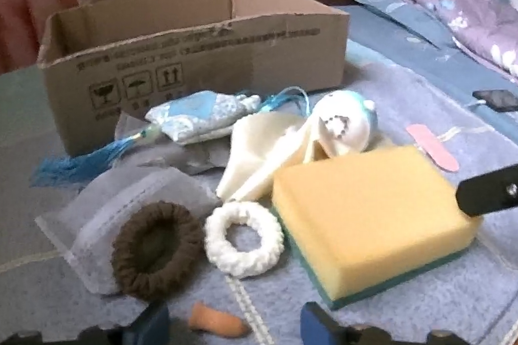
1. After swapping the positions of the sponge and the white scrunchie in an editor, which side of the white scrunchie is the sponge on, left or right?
left
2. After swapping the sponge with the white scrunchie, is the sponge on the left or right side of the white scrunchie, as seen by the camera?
left
